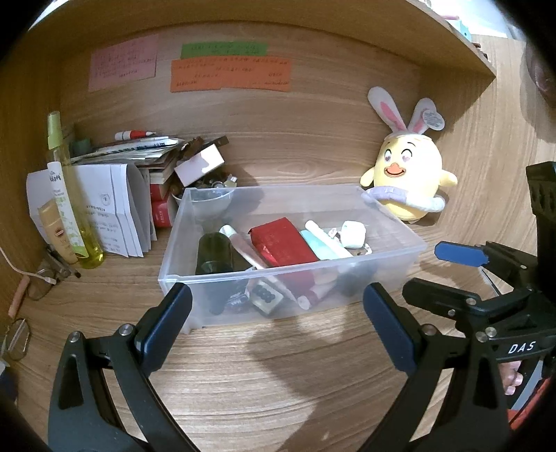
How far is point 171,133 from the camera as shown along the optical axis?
0.322 m

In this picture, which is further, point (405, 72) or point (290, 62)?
point (405, 72)

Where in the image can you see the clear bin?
(278, 288)

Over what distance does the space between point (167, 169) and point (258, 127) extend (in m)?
0.178

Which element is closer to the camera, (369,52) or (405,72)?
(369,52)

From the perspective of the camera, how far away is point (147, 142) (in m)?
0.240

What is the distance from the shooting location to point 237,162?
38.2cm

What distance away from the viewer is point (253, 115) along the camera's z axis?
13.54 inches

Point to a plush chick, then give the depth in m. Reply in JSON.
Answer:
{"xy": [407, 174], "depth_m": 0.324}

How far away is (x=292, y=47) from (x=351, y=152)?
9.84 inches

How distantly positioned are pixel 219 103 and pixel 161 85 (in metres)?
0.115

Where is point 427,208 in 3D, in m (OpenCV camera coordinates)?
(0.254, -0.028, 0.299)

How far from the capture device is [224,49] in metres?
0.264

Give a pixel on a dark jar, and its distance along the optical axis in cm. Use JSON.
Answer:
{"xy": [213, 252], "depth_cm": 21.4}

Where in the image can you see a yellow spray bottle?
(70, 208)

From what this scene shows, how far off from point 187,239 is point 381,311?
200mm

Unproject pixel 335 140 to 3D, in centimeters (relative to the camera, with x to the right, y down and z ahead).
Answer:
(11.7, -17.1, 40.2)

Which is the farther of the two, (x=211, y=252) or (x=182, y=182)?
(x=182, y=182)

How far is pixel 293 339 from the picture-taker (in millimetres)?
180

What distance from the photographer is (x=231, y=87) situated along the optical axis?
30.8 centimetres

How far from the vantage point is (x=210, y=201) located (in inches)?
10.86
